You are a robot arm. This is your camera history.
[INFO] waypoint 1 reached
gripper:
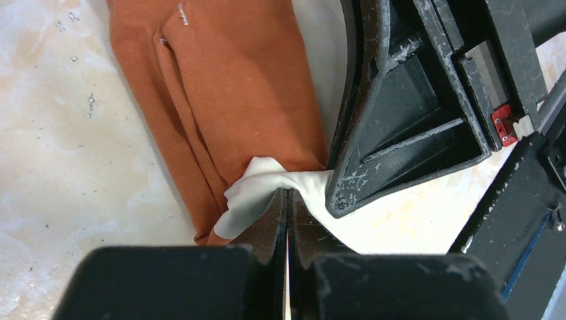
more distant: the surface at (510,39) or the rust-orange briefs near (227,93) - The rust-orange briefs near (227,93).
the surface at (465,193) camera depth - 235mm.
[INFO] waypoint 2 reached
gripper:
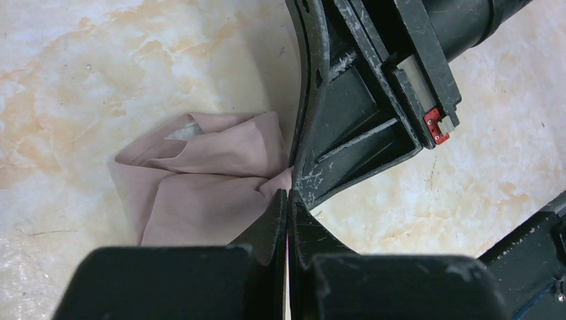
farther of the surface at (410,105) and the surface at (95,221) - The surface at (95,221).
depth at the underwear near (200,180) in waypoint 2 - 180mm.
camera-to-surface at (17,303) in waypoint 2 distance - 142mm.
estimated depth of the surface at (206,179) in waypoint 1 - 148mm.
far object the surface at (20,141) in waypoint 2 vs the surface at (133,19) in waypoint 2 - The surface at (133,19) in waypoint 2.
